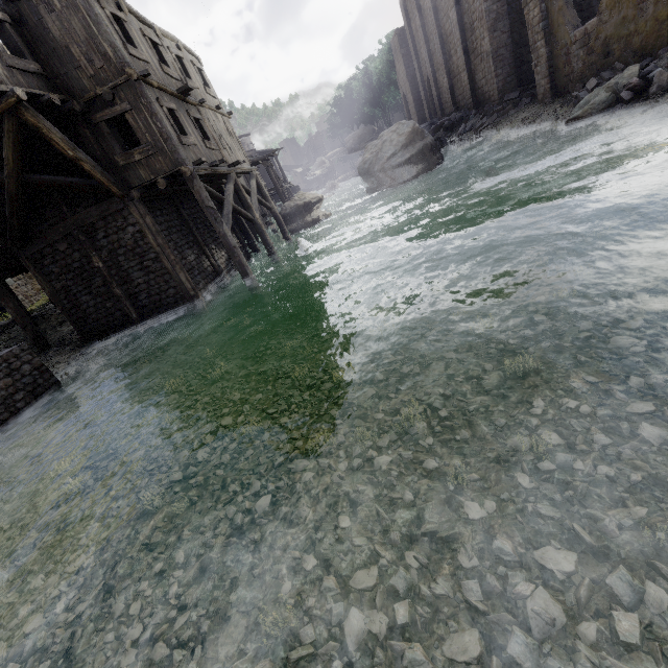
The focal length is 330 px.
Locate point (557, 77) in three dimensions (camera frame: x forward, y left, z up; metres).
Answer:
(17.77, -11.91, 13.63)

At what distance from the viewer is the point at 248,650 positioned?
2703 mm

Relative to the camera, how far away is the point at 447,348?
523 centimetres

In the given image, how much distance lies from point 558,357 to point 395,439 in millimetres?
2304

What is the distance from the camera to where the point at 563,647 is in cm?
210

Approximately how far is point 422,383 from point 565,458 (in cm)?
196

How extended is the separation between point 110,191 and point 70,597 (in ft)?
38.0

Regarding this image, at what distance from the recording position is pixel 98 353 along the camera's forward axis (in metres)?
12.2

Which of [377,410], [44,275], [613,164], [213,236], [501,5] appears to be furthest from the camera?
[501,5]

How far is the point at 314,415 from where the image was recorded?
5031 millimetres

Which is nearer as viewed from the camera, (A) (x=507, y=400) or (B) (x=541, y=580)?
(B) (x=541, y=580)

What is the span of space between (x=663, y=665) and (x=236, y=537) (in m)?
3.46

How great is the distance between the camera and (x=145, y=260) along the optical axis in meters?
12.4

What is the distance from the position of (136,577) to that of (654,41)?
2152 centimetres

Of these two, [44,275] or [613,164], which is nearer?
[613,164]

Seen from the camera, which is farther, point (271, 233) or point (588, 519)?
point (271, 233)

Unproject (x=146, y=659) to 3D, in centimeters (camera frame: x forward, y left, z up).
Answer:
(292, 164, -284)

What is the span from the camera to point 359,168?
1180 inches

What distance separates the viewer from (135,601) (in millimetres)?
3412

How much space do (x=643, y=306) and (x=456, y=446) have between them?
3.21 metres

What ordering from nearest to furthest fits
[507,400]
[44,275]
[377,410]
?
[507,400], [377,410], [44,275]

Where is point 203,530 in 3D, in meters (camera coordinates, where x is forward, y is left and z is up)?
(3.91, 1.54, -2.31)

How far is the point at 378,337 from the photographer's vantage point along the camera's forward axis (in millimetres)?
6375
